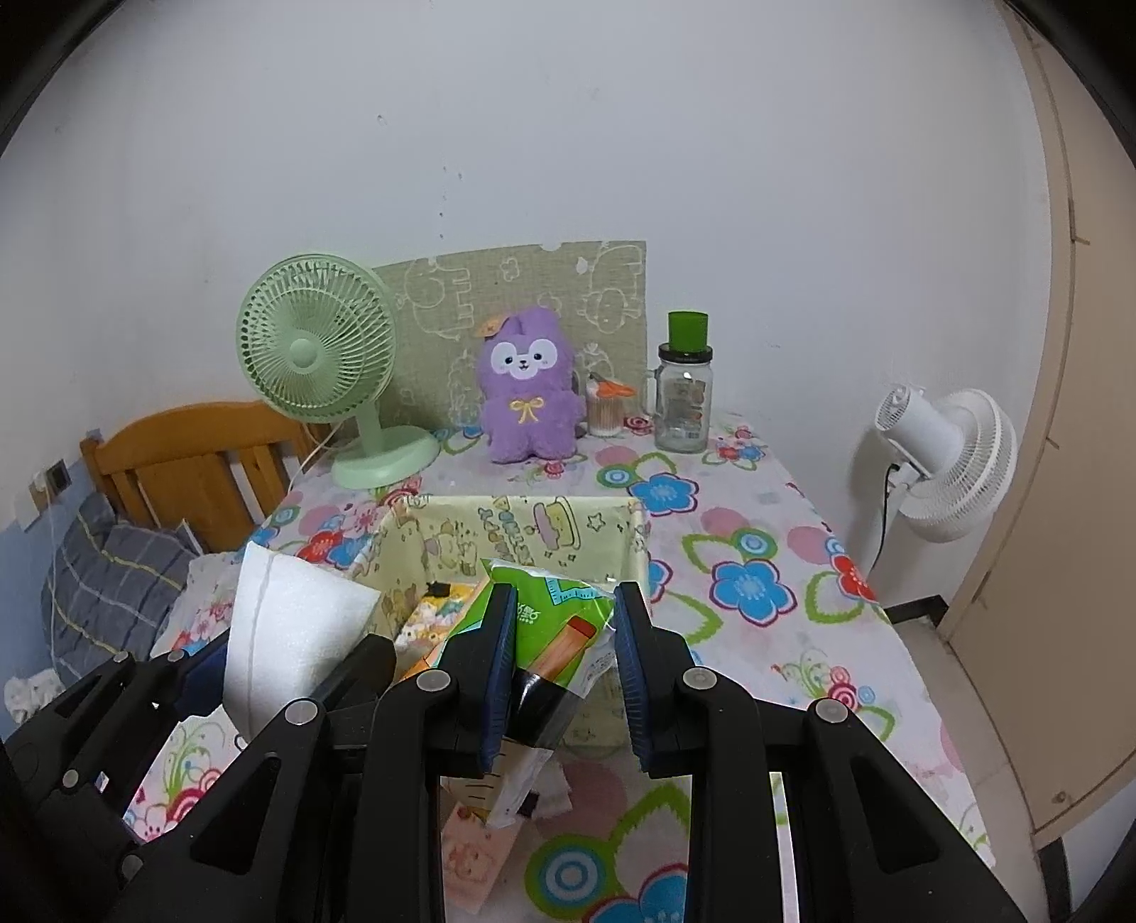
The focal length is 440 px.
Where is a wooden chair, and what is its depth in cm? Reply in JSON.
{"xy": [192, 462], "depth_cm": 69.4}
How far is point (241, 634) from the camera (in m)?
0.098
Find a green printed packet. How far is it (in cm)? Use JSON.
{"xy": [551, 611], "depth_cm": 11.3}
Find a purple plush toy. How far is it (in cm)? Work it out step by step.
Location: (526, 391)
Endpoints: (479, 388), (574, 380)
Apparent span = sqrt((574 - 479)^2 + (388 - 380)^2) = 95 px
Real span ≈ 13.1 cm
Depth = focal length * real span / apparent span = 440 * 13.1 / 95 = 60.7 cm
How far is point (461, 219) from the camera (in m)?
0.539
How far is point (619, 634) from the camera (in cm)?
10.4
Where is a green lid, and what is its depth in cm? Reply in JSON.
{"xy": [688, 331], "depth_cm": 49.8}
